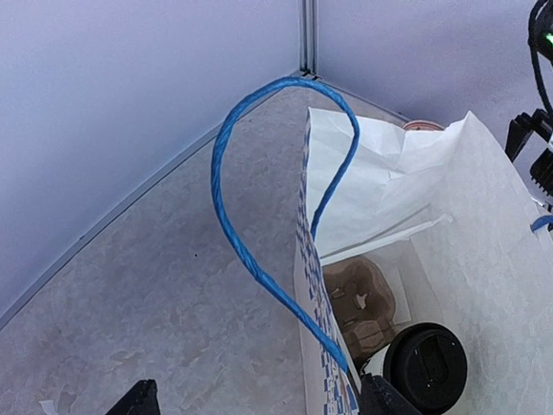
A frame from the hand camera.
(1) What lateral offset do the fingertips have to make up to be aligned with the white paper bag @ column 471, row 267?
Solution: My estimate is 19.9cm to the right.
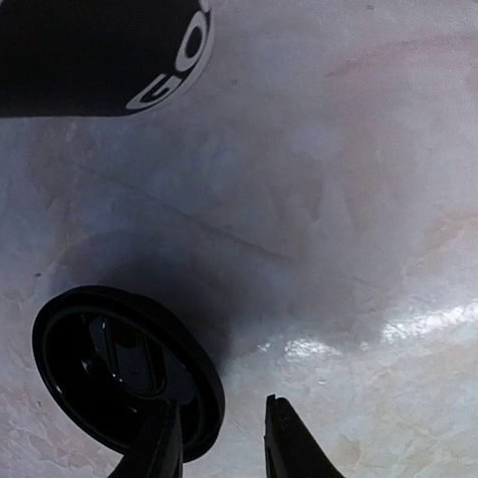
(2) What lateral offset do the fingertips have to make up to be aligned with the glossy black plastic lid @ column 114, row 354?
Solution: My estimate is 4.7cm to the left.
